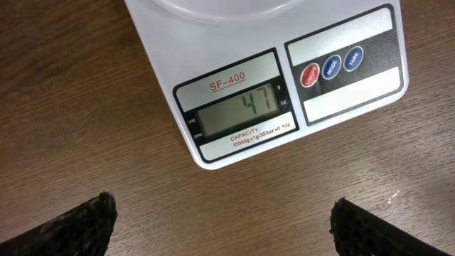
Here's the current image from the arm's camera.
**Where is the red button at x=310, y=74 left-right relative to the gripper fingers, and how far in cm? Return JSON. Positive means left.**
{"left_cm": -5.3}

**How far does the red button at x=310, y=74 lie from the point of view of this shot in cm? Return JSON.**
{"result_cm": 14.7}

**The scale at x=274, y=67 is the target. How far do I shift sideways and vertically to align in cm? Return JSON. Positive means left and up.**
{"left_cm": -3.0, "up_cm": 4.3}

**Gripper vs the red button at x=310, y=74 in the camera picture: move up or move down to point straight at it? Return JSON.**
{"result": "up"}

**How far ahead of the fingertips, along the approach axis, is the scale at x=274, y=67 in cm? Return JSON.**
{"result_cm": 7.6}

